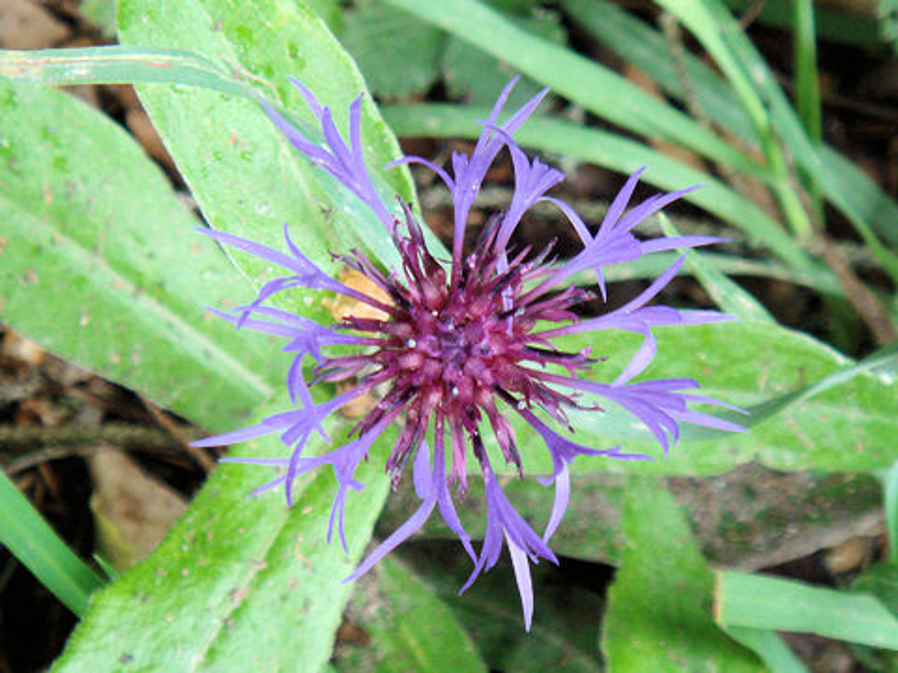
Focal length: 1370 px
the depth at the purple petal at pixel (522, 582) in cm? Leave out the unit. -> 15.1
